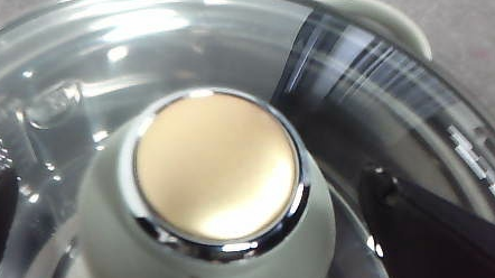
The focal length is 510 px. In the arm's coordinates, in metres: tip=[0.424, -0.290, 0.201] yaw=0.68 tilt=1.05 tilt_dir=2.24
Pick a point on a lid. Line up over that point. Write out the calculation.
Lid: pixel (34, 98)
Spot straight below the gripper: (190, 181)
Error right in the picture ≈ -0.065 m
Error up in the picture ≈ 0.069 m
Picture right, in the arm's axes = (cos(yaw), sin(yaw)) = (cos(0.68), sin(0.68)) = (0.778, 0.629)
Picture up, in the arm's axes = (-sin(yaw), cos(yaw)) = (-0.629, 0.778)
Move = error right · picture right + error up · picture up = -0.065 · (0.778, 0.629) + 0.069 · (-0.629, 0.778) = (-0.094, 0.013) m
Goal = tip + move = (0.424, -0.290) + (-0.094, 0.013) = (0.330, -0.277) m
Distance to move = √((-0.094)² + 0.013²) = 0.095 m
Already lined up (within 0.02 m)? 0.095 ≥ 0.02, so no
